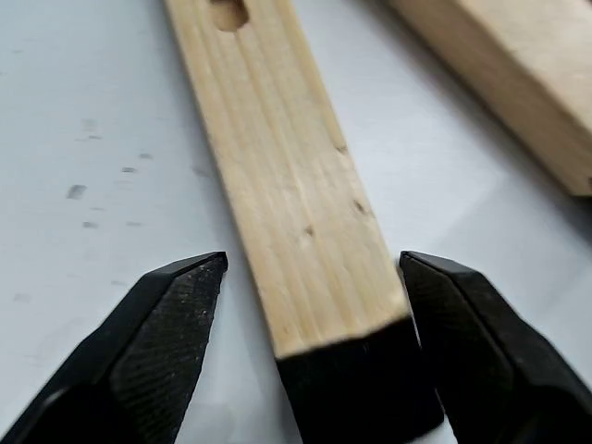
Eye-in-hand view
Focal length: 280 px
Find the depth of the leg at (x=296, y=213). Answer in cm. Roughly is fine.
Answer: 9 cm
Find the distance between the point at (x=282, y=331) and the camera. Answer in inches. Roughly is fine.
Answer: 3 in
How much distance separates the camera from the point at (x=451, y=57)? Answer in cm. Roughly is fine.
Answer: 11 cm
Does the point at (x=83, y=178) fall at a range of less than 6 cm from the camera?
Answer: No
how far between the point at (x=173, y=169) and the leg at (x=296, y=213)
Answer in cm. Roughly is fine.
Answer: 6 cm
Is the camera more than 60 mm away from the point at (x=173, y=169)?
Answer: Yes
